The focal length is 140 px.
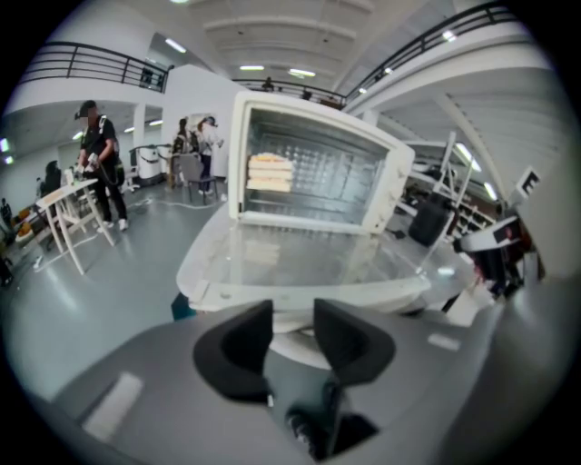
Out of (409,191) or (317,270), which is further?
(409,191)

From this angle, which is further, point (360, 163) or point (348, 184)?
point (348, 184)

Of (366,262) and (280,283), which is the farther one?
(366,262)

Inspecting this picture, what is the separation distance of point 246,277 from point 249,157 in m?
0.231

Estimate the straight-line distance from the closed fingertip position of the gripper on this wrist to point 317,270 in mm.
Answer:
84

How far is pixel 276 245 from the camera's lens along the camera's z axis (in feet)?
0.796

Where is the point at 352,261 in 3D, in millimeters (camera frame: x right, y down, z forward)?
(105, 48, 219)

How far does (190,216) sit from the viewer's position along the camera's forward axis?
1.722m

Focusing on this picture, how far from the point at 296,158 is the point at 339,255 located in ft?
1.285

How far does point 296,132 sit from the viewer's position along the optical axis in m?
0.298

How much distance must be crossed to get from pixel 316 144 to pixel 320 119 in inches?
9.66

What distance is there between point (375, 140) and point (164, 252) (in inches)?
68.86

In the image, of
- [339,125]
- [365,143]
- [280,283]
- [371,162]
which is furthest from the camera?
[371,162]

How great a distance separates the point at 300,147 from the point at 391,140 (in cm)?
29.8

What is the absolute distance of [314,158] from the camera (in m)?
0.461

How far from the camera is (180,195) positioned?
2.268m

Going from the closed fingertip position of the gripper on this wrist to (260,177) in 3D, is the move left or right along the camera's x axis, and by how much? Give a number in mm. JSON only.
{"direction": "left", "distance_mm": 73}

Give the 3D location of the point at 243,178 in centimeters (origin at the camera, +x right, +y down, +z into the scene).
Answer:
(-9.4, -11.0, 25.4)

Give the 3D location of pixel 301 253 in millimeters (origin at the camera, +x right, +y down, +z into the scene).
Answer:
(17, 33, 216)

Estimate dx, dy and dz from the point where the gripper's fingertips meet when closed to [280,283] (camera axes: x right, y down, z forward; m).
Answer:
(-0.023, 0.018, 0.076)

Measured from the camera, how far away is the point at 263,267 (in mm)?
209

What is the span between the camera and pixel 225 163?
3241mm

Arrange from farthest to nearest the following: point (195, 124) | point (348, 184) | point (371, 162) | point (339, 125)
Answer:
point (195, 124), point (348, 184), point (371, 162), point (339, 125)

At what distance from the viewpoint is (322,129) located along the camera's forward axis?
247 millimetres

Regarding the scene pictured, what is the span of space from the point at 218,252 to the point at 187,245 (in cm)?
143.1

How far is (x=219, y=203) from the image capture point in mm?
2201
